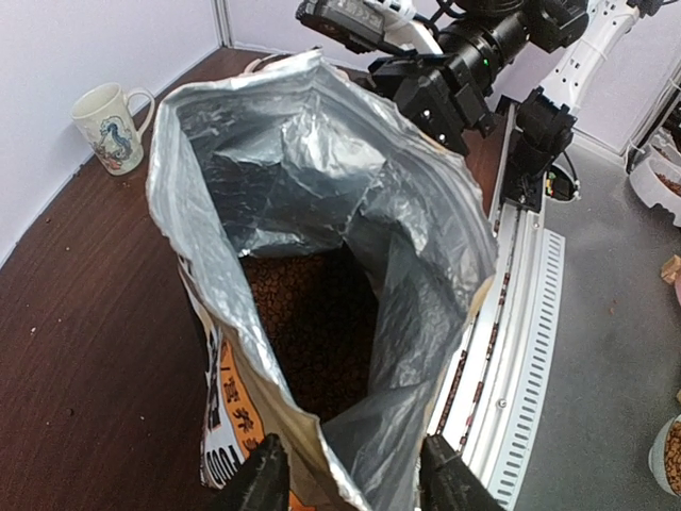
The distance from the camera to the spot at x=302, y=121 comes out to seventeen centimetres.
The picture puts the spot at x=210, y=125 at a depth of fourteen centimetres.
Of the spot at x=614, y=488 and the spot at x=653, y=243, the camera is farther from the spot at x=653, y=243.
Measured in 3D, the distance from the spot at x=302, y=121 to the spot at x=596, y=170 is sixty-six centimetres.
